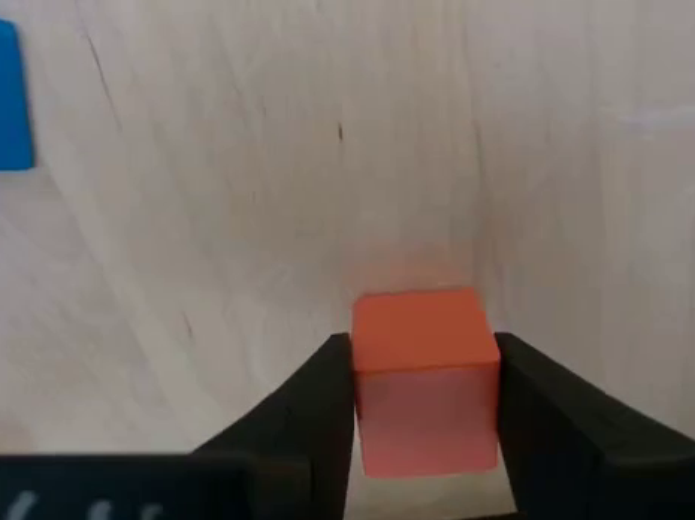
Could a parallel gripper set to 3.8 centimeters close around the red-orange cube? Yes or no?
Yes
Please, the length of the red-orange cube? Tell me briefly.
Somewhere around 3.9 centimeters.
Give the depth of the red-orange cube relative to the camera. Tell me briefly.
About 8.7 centimeters.
